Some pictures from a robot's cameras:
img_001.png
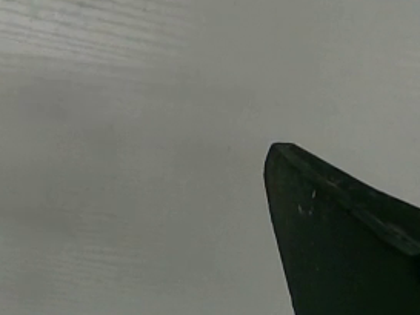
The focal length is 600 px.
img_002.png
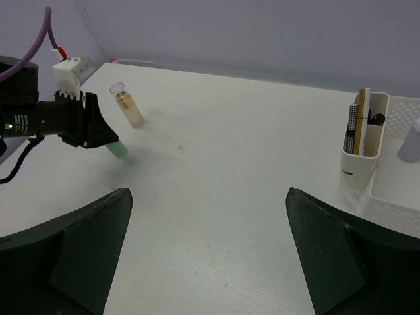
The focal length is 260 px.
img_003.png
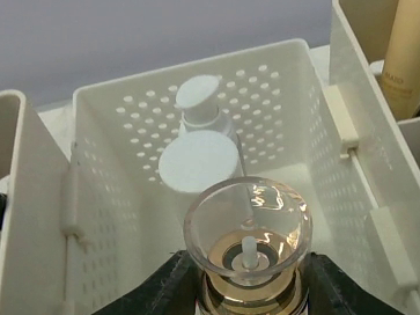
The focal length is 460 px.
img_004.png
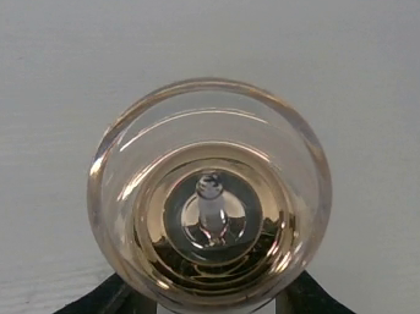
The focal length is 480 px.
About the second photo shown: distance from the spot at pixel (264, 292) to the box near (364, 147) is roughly 25.5 cm
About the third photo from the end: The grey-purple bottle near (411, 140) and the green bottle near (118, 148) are 54.6 cm apart.
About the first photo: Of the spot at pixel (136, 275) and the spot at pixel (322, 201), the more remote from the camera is the spot at pixel (136, 275).
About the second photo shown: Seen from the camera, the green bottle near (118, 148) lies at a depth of 56.5 cm.
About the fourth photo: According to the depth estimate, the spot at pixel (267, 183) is 8.7 cm from the camera.
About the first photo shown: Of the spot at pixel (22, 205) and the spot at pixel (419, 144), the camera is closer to the spot at pixel (22, 205).
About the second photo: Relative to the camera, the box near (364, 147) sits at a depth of 37.0 cm.
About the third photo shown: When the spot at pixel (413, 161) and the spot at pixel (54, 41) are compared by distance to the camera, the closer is the spot at pixel (413, 161).
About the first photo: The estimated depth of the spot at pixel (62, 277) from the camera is 29.2 cm.
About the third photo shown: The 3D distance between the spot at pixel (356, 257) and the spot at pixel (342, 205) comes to 2.6 cm.
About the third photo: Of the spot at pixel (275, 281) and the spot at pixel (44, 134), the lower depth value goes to the spot at pixel (275, 281).
